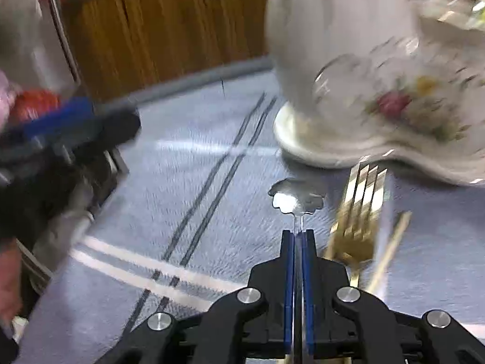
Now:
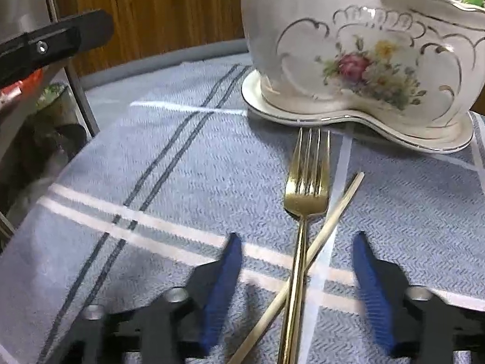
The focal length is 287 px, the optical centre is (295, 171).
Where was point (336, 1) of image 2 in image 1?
[371, 37]
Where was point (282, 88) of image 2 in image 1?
[318, 128]
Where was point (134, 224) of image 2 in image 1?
[176, 281]
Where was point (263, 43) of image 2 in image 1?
[295, 82]
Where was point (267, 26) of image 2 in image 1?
[299, 66]
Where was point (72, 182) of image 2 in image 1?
[104, 235]
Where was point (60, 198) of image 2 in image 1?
[94, 252]
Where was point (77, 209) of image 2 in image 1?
[113, 264]
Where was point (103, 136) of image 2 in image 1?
[132, 182]
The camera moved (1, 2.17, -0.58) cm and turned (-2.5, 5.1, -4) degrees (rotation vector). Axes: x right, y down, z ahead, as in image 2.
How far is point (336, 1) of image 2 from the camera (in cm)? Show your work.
In image 1: (371, 37)
Lens distortion: too large to triangulate
Depth ≈ 13.5 cm
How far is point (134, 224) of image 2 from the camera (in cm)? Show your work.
In image 1: (176, 281)
Lens distortion: too large to triangulate
Depth ≈ 15.6 cm
